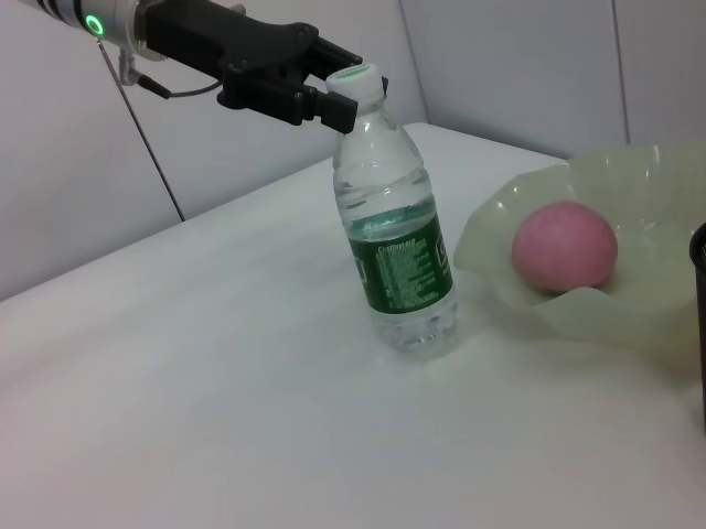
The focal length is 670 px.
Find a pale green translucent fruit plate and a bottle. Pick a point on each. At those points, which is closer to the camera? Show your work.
Pale green translucent fruit plate: at (648, 190), depth ~ 48.9 cm
Bottle: at (386, 203), depth ~ 38.8 cm
Depths: 38.8 < 48.9
Answer: bottle
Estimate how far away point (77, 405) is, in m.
0.53
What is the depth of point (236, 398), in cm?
47.3
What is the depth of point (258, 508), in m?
0.38
